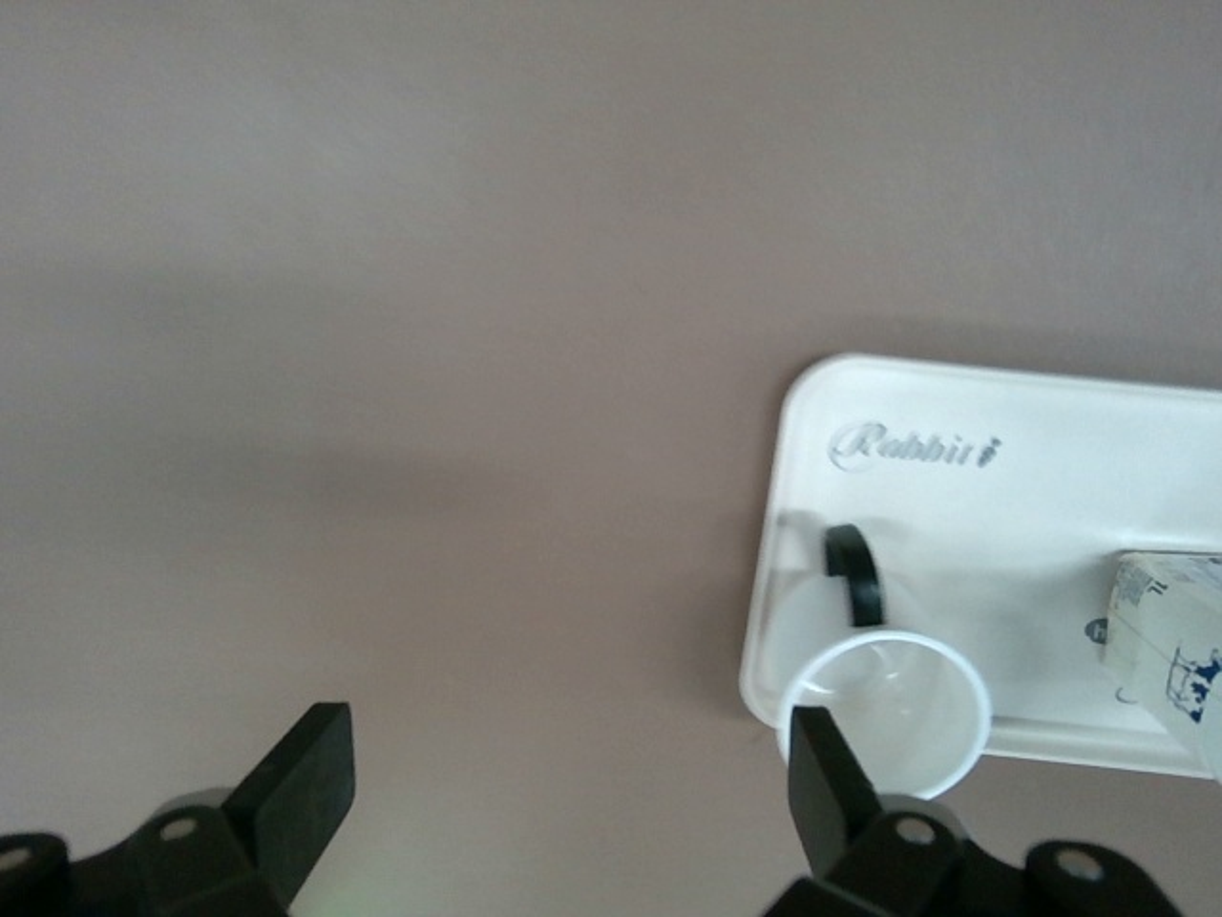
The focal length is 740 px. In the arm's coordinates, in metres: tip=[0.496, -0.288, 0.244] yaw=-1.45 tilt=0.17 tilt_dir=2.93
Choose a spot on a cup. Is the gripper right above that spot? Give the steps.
Cup: pixel (888, 698)
Where the gripper would land: (623, 467)
Offset right in the picture ≈ 0.152 m
Offset up in the picture ≈ -0.138 m
Picture right, in the arm's axes = (cos(yaw), sin(yaw)) = (cos(-1.45), sin(-1.45)) = (0.121, -0.993)
Picture up, in the arm's axes = (-sin(yaw), cos(yaw)) = (0.993, 0.121)
Move = offset right × picture right + offset up × picture up = 0.152 × (0.121, -0.993) + (-0.138) × (0.993, 0.121) = (-0.119, -0.168) m
New position = tip + move = (0.496, -0.288) + (-0.119, -0.168) = (0.377, -0.456) m
Distance to move = √((-0.119)² + (-0.168)²) = 0.206 m
Lined up (within 0.02 m)? 0.206 ≥ 0.02, so no
